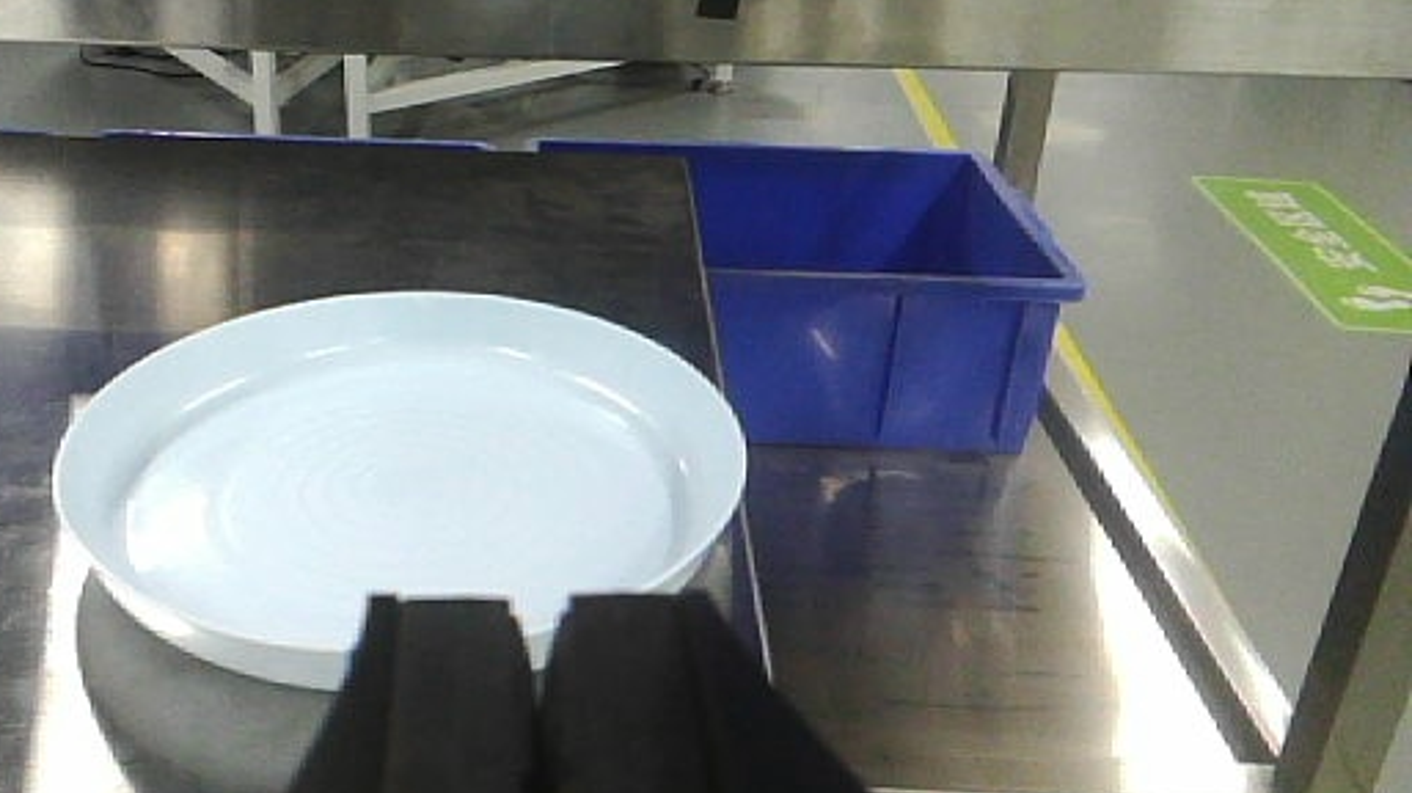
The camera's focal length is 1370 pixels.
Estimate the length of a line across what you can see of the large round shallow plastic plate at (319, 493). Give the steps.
Real size ≈ 17.5 cm
Opposite edges: (64, 524), (742, 443)
Size in pixels = √((742 − 64)² + (524 − 443)²) = 683 px
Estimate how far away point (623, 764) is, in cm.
9.3
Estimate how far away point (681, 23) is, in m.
0.617
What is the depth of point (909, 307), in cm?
110.9
